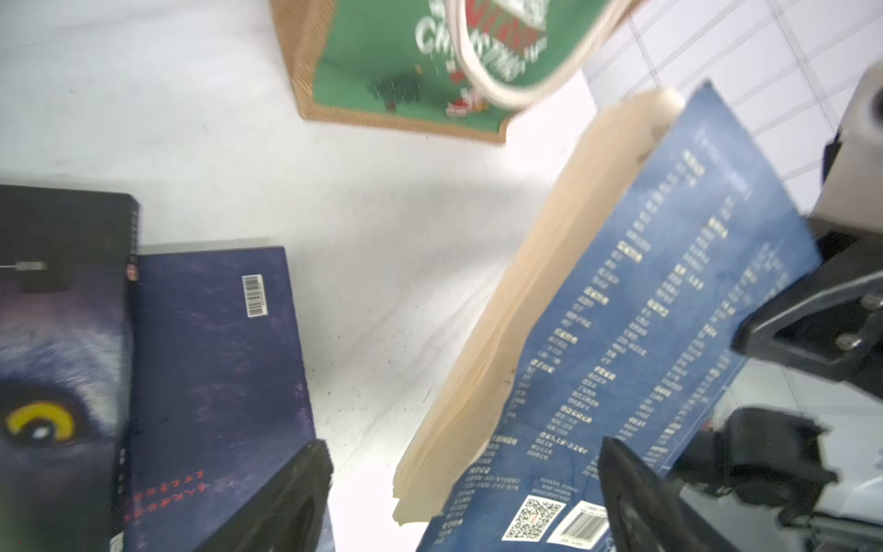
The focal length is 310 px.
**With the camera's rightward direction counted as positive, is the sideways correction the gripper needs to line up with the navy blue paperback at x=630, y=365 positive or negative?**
positive

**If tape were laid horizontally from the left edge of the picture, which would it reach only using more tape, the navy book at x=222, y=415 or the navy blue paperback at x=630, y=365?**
the navy blue paperback

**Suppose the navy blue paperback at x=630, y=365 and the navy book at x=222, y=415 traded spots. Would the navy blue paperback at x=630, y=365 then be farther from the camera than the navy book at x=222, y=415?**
yes

